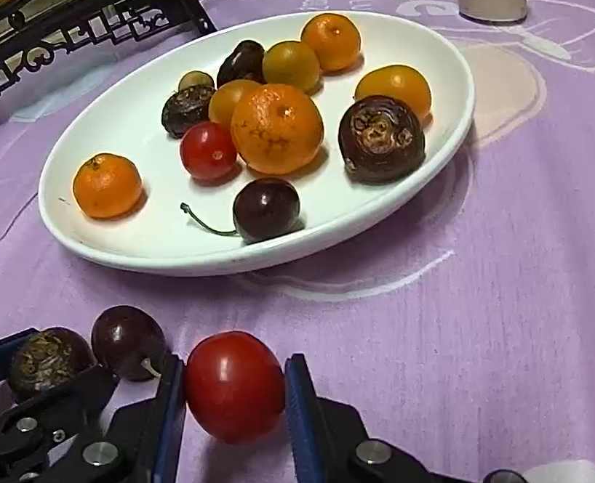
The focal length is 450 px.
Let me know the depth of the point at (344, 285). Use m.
It's about 0.181 metres away.

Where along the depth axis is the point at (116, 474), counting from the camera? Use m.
Looks like 0.070 metres.

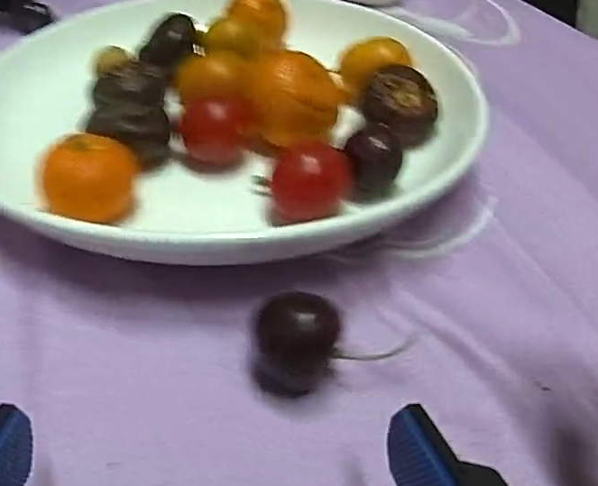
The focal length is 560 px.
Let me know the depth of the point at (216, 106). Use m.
It's about 0.225 metres away.

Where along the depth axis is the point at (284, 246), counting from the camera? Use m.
Looks like 0.172 metres.

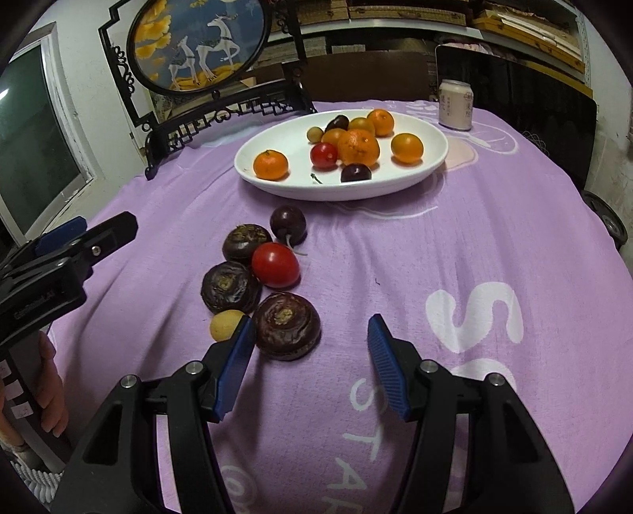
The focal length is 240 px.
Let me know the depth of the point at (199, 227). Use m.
It's about 0.236 metres away.

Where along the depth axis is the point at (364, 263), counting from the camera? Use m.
Looks like 0.169 metres.

